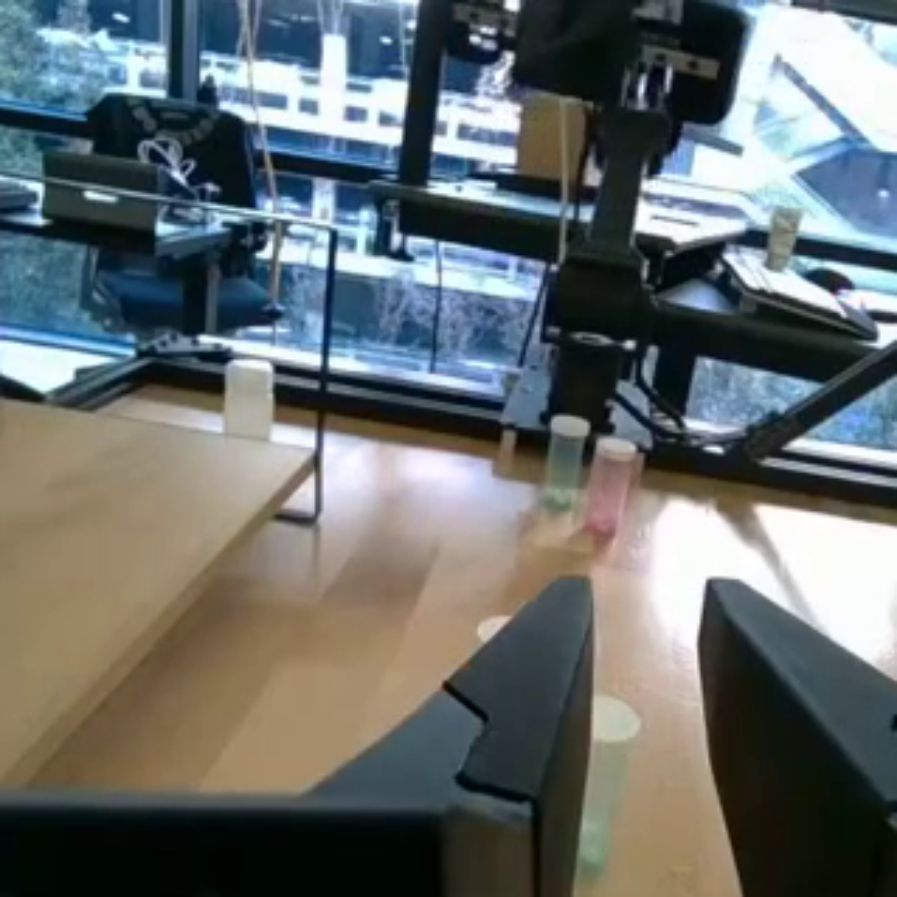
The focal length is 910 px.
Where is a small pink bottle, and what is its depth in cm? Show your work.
Position in the image: (611, 465)
Edges: (598, 532), (621, 439)
Apparent span = sqrt((621 - 598)^2 + (532 - 439)^2) = 96 px
Real span ≈ 6.8 cm
Distance from the camera = focal length * real span / apparent span = 910 * 6.8 / 96 = 64.5 cm
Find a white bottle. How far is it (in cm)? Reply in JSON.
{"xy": [251, 372], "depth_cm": 65.0}
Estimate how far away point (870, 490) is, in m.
0.778
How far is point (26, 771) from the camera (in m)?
0.279
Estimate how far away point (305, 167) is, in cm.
312.3
